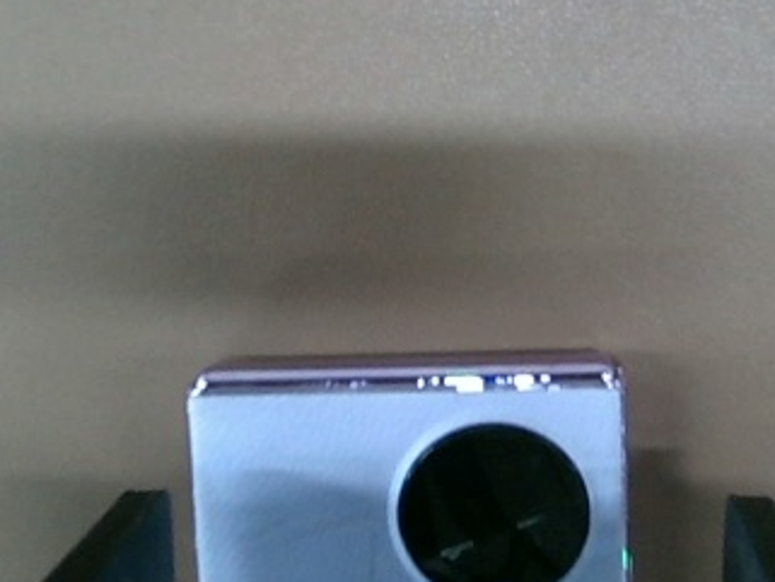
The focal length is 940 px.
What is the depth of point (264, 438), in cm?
15.4
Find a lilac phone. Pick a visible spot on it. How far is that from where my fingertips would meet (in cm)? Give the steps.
Where the fingertips would meet: pixel (451, 516), depth ≈ 16.4 cm
Lilac phone: pixel (411, 539), depth ≈ 15.5 cm
Forward = object depth - fingertip depth = 15.5 - 16.4 = -0.9 cm
Right of the fingertips ≈ -0.6 cm
Down from the fingertips ≈ 0.0 cm
Distance = sqrt(forward^2 + right^2 + down^2) = sqrt((-0.9)^2 + (-0.6)^2 + 0.0^2) = 1.1 cm
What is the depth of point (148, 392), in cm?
17.0
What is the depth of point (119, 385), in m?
0.17
